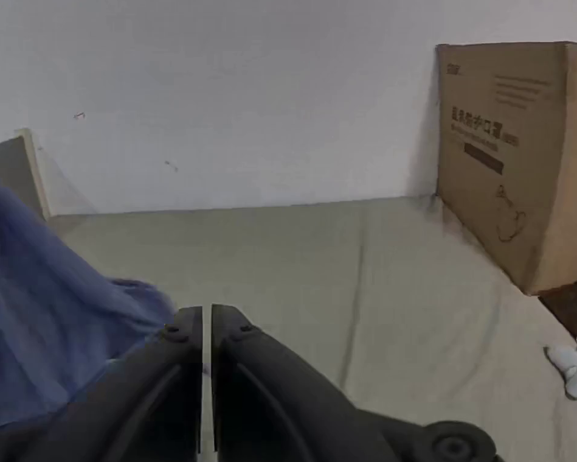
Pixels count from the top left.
Prompt: i need the depth for point x=349, y=368
Response: 0.547 meters.

Prompt: What is the distance between the camera and point x=43, y=452?
Response: 0.044 meters.

Prompt: Tell me if point x=445, y=84 is farther away than point x=378, y=389. Reply YES or NO.
Response: YES.

Prompt: As seen in the photo, which lies farther from the camera: point x=422, y=395 or point x=382, y=107?
Response: Point x=382, y=107.

